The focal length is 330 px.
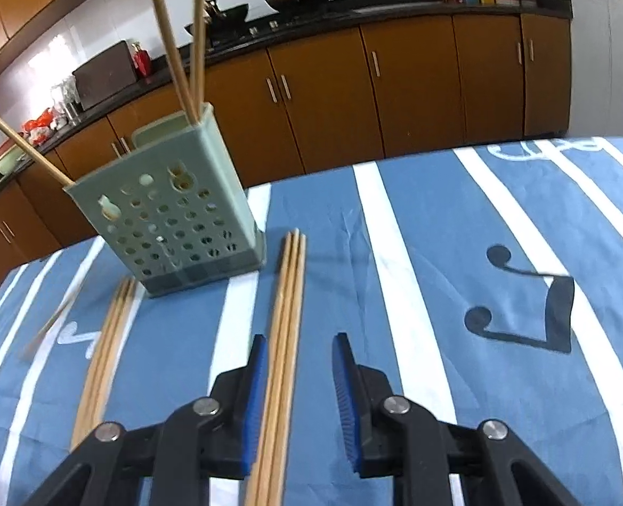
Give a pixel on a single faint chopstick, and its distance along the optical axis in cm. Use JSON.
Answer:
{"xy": [51, 323], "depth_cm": 31.7}

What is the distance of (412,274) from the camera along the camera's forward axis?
0.820 feet

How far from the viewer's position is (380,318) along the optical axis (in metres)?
0.227

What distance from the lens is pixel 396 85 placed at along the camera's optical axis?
1241 millimetres

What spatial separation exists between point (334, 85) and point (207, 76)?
0.523m

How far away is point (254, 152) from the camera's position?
139.9cm

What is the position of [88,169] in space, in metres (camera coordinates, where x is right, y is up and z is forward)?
(-1.099, 0.428, 1.310)

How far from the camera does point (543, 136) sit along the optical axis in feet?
4.681

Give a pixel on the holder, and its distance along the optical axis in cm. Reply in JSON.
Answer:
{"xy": [174, 227], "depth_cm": 25.3}

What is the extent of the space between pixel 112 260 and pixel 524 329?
1.498 ft

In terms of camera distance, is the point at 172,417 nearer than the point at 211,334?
Yes

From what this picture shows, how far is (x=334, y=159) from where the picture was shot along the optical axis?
57.66 inches

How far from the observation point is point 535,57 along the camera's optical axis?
3.603 feet

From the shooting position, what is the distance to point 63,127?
56.89 inches

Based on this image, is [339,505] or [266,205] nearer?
[339,505]

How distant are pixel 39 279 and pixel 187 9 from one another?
1.679 m

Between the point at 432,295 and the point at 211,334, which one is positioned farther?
the point at 211,334

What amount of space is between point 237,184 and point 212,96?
1157mm

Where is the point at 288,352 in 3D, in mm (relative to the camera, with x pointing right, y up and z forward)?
(-16, -69, 218)
